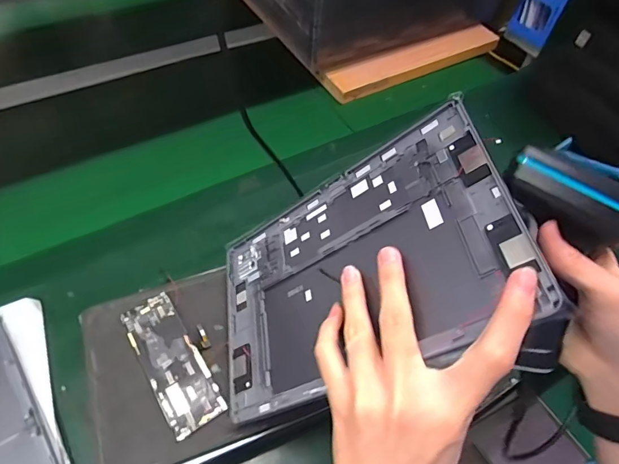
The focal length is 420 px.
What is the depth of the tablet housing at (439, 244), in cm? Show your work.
Endpoints: (229, 360), (572, 303)
True size ≈ 26.4 cm
Size in pixels = sqrt((572 - 229)^2 + (360 - 303)^2) = 348 px
Depth = focal length * true size / size in pixels = 420 * 26.4 / 348 = 31.9 cm
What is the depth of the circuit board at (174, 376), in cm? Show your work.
Endpoints: (148, 297), (208, 422)
True size ≈ 12.0 cm
Size in pixels = sqrt((208 - 148)^2 + (422 - 297)^2) = 139 px
Depth = focal length * true size / size in pixels = 420 * 12.0 / 139 = 36.3 cm
